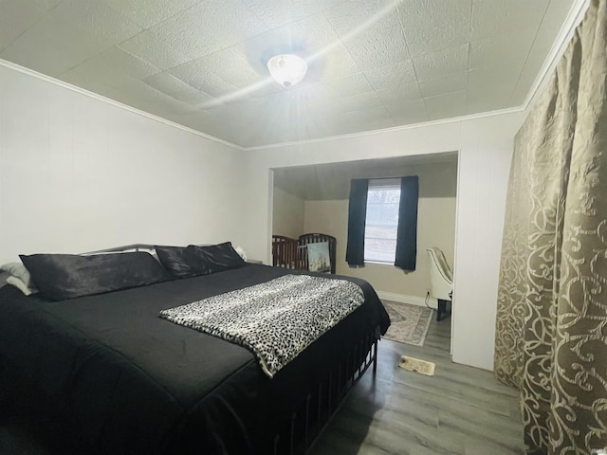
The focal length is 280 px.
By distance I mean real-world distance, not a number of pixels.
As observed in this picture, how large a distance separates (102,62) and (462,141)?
3002mm

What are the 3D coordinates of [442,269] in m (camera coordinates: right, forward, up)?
(1.87, 3.69, -0.57)

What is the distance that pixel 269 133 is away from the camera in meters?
3.25

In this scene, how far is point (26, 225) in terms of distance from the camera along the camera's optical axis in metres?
2.05

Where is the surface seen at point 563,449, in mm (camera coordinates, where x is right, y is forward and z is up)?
(982, 1037, -839)

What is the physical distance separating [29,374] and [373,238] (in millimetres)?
4358

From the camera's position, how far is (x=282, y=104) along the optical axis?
245cm

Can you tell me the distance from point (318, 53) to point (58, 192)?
2.26 meters

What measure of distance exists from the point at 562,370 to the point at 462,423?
3.49 feet

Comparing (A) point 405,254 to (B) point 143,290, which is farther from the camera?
(A) point 405,254

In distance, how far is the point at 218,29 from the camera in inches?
59.3

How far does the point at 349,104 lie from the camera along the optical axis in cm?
240

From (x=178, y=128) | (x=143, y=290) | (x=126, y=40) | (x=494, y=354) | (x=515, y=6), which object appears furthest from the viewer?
(x=178, y=128)

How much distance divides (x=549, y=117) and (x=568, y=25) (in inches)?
17.0

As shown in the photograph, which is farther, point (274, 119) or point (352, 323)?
point (274, 119)

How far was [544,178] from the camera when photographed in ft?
5.14

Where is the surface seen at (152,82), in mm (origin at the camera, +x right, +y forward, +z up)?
(-1176, 2139, 1125)

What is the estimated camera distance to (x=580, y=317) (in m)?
1.00

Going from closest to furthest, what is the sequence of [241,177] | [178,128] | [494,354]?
1. [494,354]
2. [178,128]
3. [241,177]

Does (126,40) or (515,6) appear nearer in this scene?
(515,6)

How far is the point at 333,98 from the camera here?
2283mm

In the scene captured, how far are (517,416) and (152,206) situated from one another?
11.6ft

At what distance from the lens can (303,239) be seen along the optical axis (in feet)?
16.8
